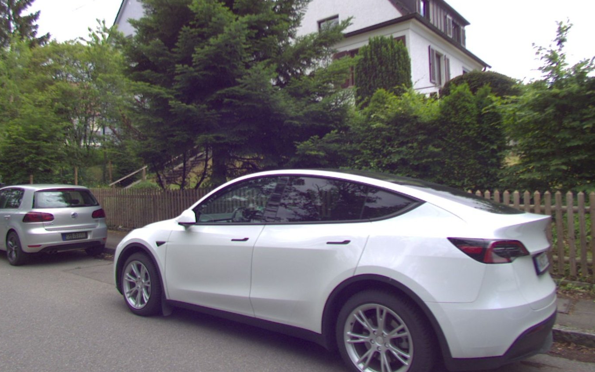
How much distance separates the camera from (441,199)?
331 cm

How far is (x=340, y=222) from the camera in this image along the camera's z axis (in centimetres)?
354

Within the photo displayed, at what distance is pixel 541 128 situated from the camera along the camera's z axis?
24.7ft

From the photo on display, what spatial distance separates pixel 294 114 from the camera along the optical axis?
8.67 meters

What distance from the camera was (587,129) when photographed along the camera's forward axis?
7.41m

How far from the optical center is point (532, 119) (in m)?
6.98

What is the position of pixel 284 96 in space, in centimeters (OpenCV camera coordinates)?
(-27, -181, 902)

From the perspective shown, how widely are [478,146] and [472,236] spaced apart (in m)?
5.33

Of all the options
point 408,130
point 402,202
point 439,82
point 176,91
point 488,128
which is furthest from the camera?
point 439,82

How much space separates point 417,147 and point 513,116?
5.79 feet

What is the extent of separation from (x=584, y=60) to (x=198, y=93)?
22.5ft

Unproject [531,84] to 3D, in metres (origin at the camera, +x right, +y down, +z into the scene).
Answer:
(3.61, -1.55, 7.17)

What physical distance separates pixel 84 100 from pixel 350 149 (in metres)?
14.4

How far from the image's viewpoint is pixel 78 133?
18999mm

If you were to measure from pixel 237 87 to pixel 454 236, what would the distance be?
623 centimetres

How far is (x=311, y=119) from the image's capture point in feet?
29.9

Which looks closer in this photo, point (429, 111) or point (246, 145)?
point (429, 111)

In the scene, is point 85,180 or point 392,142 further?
point 85,180

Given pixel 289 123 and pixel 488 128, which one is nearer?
pixel 488 128

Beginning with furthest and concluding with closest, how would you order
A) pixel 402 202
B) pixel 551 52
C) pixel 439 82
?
pixel 439 82 > pixel 551 52 > pixel 402 202

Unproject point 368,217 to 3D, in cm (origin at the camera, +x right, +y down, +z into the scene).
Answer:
(56, 24, 357)

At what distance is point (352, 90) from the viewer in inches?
348

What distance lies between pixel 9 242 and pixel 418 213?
7.64m
